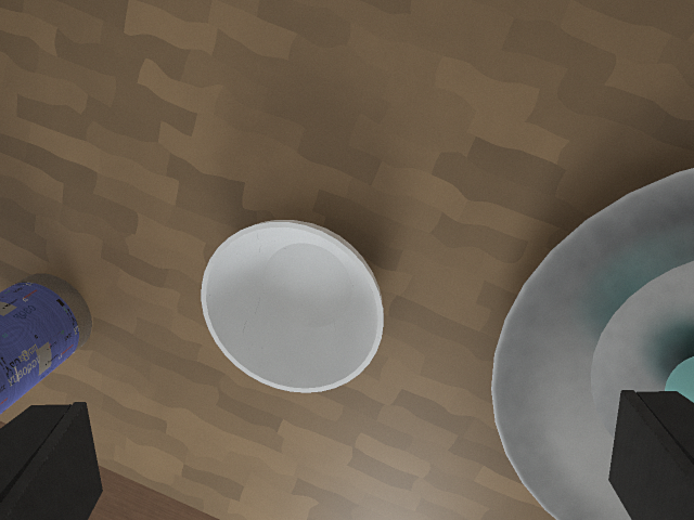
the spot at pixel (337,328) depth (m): 0.387
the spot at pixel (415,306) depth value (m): 0.377
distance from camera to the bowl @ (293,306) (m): 0.392
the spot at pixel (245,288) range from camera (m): 0.386
